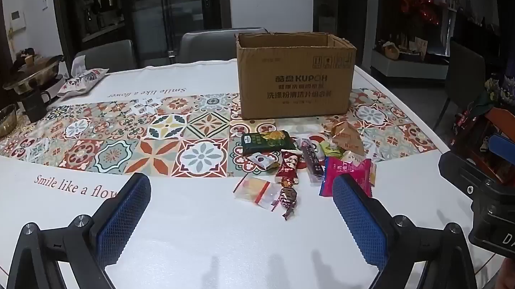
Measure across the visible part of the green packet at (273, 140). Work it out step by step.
Physical size ~ 8.8 cm
Edge pixels: (242, 144), (291, 139)
Size in the image = sqrt((291 - 242)**2 + (144 - 139)**2) = 49 px
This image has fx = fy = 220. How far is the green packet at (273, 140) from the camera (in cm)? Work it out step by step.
Distance = focal length * physical size / size in the image = 220 * 8.8 / 49 = 39.5 cm
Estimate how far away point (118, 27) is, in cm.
240.7
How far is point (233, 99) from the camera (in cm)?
53.8
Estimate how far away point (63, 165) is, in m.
0.339
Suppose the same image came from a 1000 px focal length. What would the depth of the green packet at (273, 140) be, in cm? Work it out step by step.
Distance = focal length * physical size / size in the image = 1000 * 8.8 / 49 = 179.6 cm
